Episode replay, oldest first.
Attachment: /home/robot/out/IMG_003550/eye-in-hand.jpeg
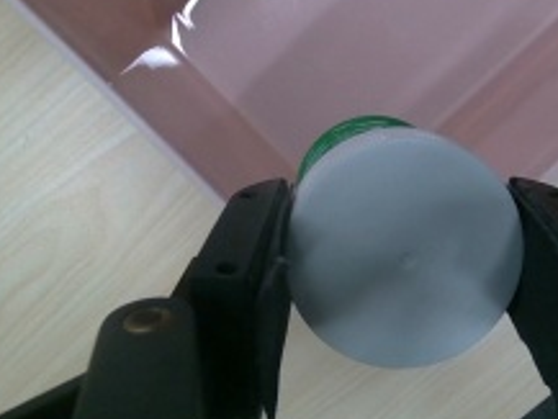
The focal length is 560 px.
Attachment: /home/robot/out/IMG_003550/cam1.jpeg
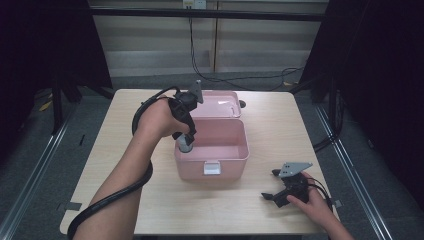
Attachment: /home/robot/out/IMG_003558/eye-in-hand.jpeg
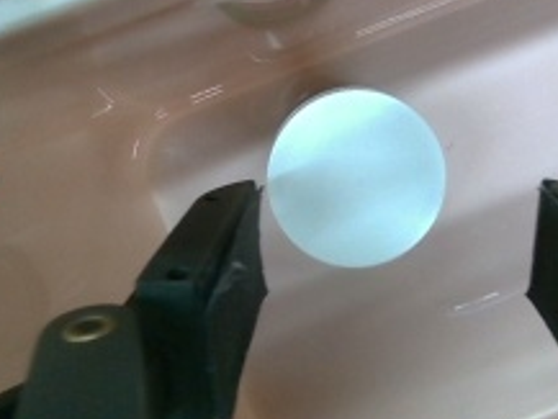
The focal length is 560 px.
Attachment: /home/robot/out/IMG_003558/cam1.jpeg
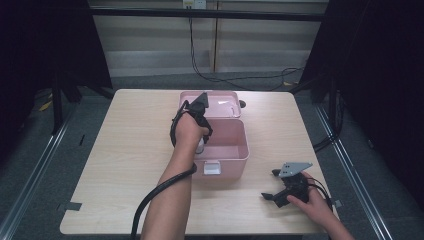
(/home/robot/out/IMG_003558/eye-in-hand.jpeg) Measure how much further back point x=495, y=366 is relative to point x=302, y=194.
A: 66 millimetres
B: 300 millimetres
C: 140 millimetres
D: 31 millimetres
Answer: A: 66 millimetres
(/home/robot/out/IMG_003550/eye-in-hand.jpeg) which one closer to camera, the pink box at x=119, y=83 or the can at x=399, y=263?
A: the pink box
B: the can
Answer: B: the can
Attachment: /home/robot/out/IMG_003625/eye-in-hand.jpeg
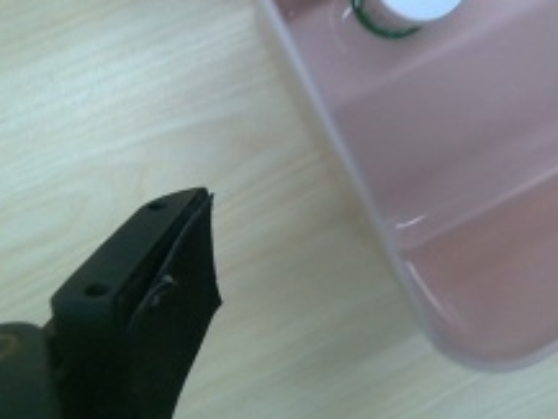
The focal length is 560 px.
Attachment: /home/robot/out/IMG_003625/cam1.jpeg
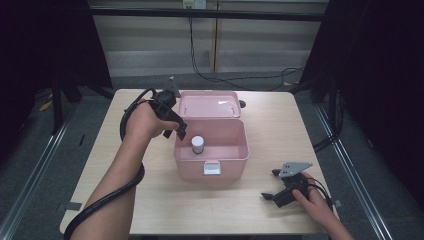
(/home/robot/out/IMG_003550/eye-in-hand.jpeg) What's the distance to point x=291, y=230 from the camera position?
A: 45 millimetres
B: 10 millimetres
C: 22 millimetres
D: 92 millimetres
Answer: D: 92 millimetres
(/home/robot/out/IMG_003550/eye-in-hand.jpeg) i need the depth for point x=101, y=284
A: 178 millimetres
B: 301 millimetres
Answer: B: 301 millimetres
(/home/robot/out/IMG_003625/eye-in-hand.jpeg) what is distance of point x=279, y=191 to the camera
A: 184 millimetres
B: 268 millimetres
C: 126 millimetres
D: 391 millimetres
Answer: B: 268 millimetres
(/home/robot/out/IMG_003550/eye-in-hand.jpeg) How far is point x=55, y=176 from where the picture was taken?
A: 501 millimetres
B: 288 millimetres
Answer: B: 288 millimetres
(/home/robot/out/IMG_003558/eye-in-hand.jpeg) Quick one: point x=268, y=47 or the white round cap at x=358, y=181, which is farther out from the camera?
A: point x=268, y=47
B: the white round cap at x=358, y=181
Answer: A: point x=268, y=47
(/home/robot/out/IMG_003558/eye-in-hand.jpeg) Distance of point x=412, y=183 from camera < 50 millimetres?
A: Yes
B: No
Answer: B: No
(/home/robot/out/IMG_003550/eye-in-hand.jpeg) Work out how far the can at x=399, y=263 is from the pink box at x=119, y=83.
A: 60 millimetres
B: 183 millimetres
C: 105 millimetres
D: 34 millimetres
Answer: C: 105 millimetres
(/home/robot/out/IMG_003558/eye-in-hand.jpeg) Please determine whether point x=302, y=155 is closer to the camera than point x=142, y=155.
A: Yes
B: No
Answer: A: Yes
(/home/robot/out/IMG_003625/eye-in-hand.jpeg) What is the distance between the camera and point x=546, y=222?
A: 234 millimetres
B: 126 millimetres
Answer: A: 234 millimetres
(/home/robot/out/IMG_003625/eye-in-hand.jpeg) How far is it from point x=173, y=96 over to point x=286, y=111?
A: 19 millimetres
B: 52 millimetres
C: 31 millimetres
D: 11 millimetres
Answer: B: 52 millimetres
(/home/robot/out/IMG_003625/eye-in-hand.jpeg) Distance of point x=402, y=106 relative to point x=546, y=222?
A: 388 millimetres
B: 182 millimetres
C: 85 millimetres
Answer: C: 85 millimetres
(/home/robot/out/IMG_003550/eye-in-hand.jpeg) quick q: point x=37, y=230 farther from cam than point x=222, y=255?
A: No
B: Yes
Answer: B: Yes
